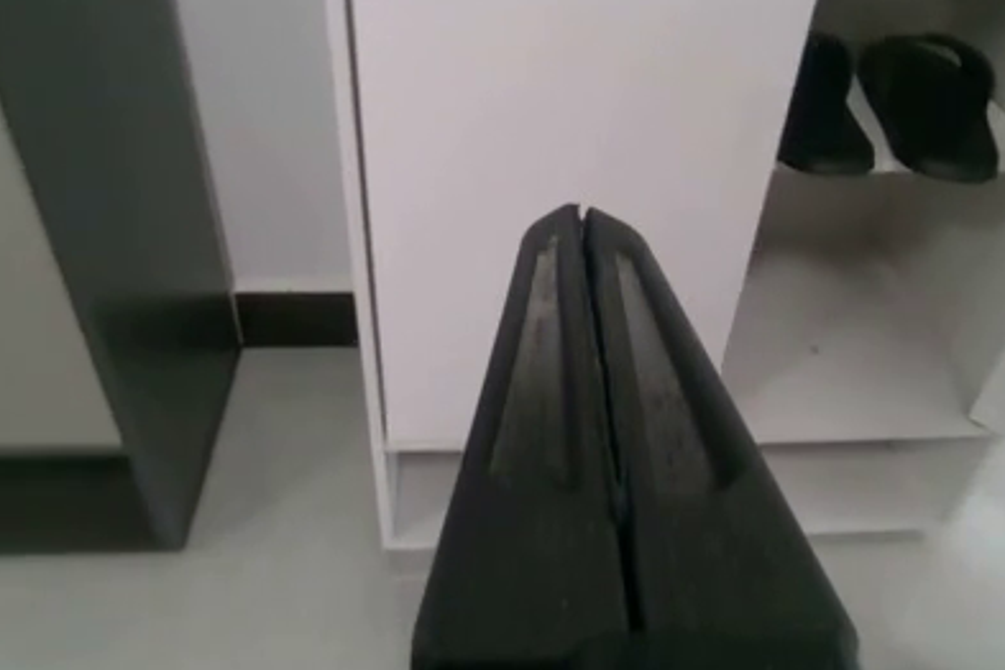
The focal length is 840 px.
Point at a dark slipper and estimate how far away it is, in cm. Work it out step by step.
Pixel: (921, 72)
Opposite edges: (875, 113), (987, 106)
Size in pixels = sqrt((987 - 875)^2 + (113 - 106)^2) = 112 px
Real size: about 8.4 cm
Depth = focal length * real size / size in pixels = 840 * 8.4 / 112 = 63.0 cm
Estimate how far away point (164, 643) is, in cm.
71.2
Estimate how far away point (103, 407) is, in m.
0.633
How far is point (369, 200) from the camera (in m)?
0.536
